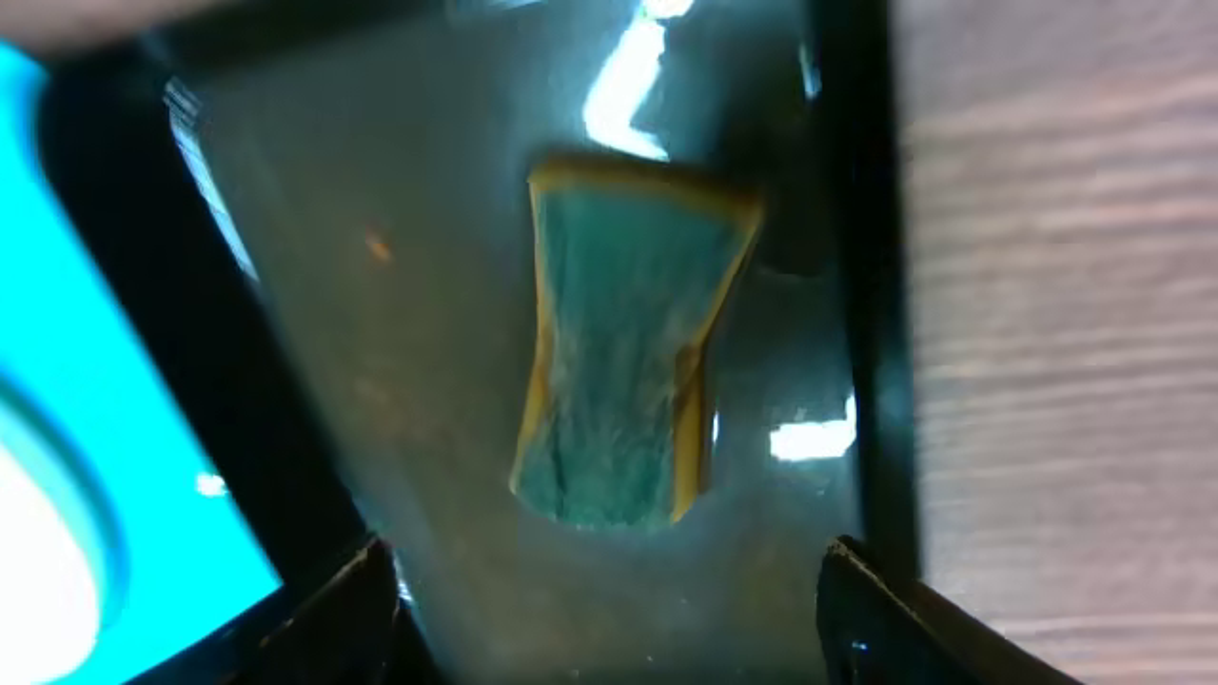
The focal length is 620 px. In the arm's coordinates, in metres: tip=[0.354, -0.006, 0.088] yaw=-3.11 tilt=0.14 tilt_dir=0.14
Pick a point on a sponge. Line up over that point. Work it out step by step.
Sponge: pixel (619, 343)
Where the gripper would land: (643, 365)
Gap right in the picture ≈ -0.006 m
Gap up in the picture ≈ 0.005 m
Picture right, in the arm's axes = (cos(yaw), sin(yaw)) = (cos(-3.11), sin(-3.11)) = (-1.000, -0.032)
Picture up, in the arm's axes = (-sin(yaw), cos(yaw)) = (0.032, -1.000)
Move = gap right × picture right + gap up × picture up = -0.006 × (-1.000, -0.032) + 0.005 × (0.032, -1.000) = (0.006, -0.005) m
Goal = tip + move = (0.354, -0.006) + (0.006, -0.005) = (0.360, -0.011) m
Length of the move = √(0.006² + (-0.005)²) = 0.008 m
Lined up before the move (within 0.02 m)? 0.008 < 0.02, so yes
